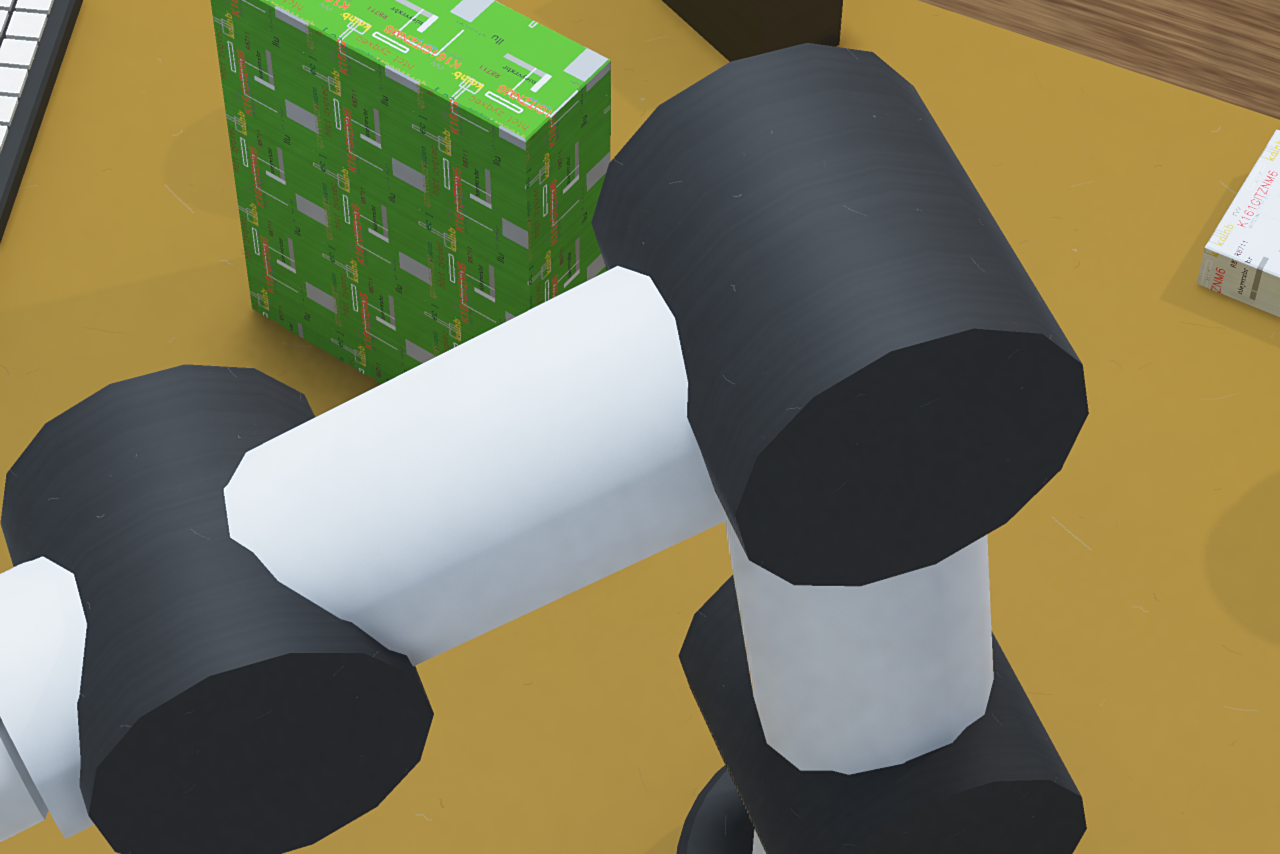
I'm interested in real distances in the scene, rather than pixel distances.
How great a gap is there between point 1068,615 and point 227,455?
46.0 cm

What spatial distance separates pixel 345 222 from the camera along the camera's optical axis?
1.259 metres

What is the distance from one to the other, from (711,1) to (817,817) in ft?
1.803

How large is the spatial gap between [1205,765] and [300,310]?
17.22 inches

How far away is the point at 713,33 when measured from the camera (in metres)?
1.461

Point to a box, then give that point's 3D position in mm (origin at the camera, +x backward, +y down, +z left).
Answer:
[409,168], at (-1203, -103, 92)

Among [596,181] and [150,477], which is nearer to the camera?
[150,477]

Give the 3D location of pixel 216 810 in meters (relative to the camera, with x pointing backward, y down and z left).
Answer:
(-0.917, 0.117, 0.129)

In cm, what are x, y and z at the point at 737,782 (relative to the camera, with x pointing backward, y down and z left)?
(-105.7, 12.4, -3.4)

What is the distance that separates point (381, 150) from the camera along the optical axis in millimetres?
1207

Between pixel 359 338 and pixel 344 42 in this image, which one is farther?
pixel 359 338

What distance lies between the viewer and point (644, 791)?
1200 mm

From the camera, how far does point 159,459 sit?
0.914 metres

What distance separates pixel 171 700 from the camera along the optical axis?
86.7cm

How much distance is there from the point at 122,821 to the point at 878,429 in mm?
262

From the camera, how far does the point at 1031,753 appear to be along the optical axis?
1016mm

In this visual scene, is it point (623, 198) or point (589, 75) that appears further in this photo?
point (589, 75)

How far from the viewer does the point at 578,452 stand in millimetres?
859
